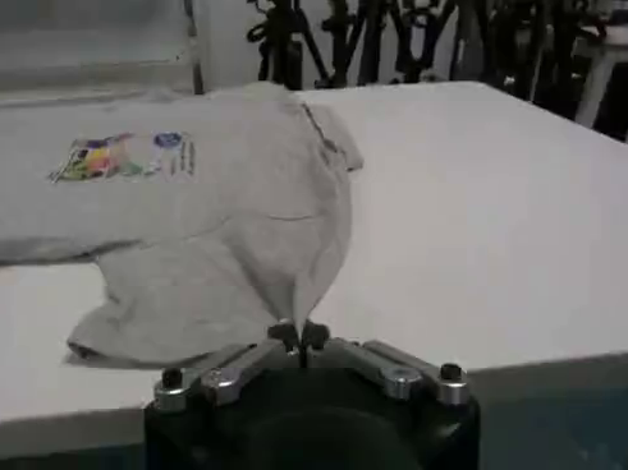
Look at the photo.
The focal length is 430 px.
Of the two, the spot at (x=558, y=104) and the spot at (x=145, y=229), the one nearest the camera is the spot at (x=145, y=229).
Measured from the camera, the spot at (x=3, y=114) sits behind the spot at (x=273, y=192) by 25 centimetres.
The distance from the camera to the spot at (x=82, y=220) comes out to 33 centimetres.
